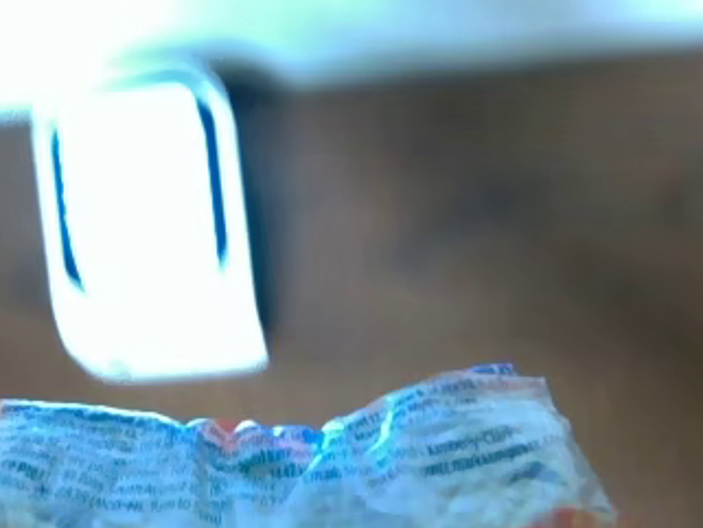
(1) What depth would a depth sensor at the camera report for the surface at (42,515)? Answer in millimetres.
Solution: 65
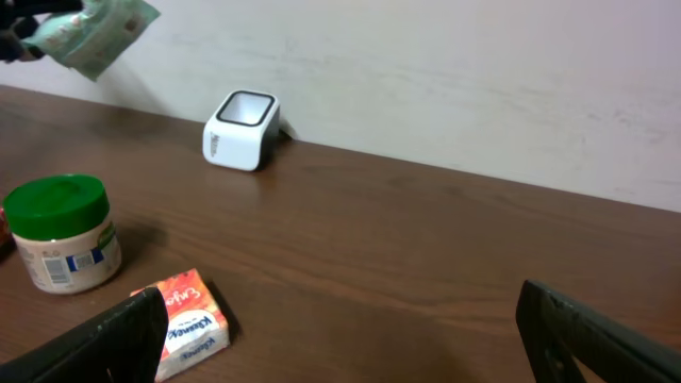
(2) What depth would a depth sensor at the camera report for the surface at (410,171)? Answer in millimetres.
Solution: 572
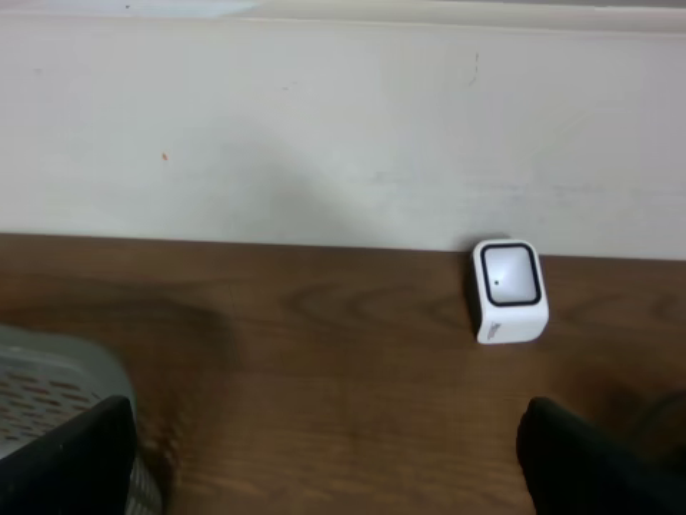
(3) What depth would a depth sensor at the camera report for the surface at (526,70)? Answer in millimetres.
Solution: 482
